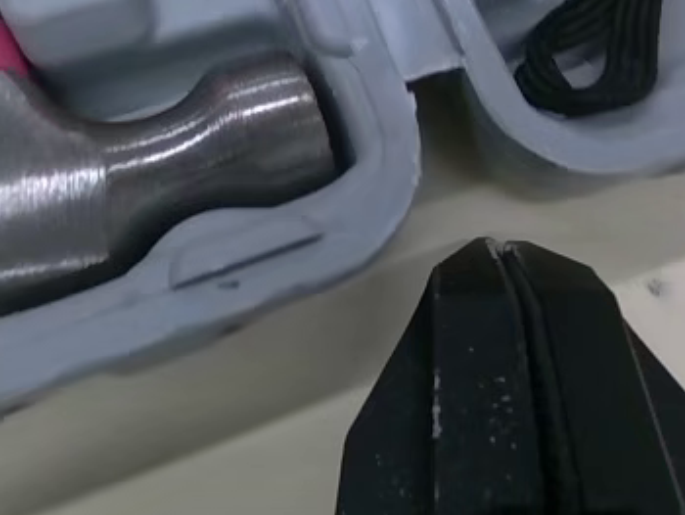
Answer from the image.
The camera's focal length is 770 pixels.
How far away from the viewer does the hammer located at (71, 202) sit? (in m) ~0.085 m
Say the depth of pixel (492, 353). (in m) ~0.070 m
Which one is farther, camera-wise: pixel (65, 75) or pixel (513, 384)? Pixel (65, 75)
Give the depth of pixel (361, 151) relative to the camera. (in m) ~0.085 m
